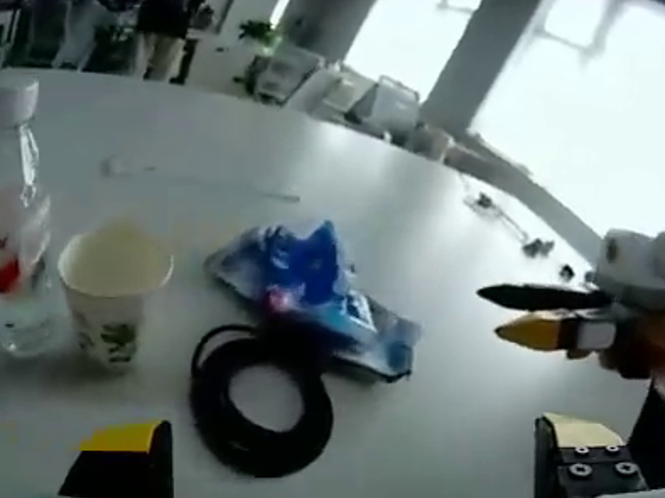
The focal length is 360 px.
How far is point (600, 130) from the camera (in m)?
1.734
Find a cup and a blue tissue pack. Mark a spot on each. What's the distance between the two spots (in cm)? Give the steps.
Cup: at (112, 269), depth: about 20.3 cm
Blue tissue pack: at (296, 277), depth: about 34.3 cm
Difference across the image: about 10.9 cm
Depth difference = 34.3 - 20.3 = 14.0 cm
Straight-line distance = sqrt(difference across the image^2 + depth difference^2) = sqrt(10.9^2 + 14.0^2) = 17.7 cm
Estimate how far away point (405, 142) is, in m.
2.263
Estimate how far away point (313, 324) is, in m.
0.295
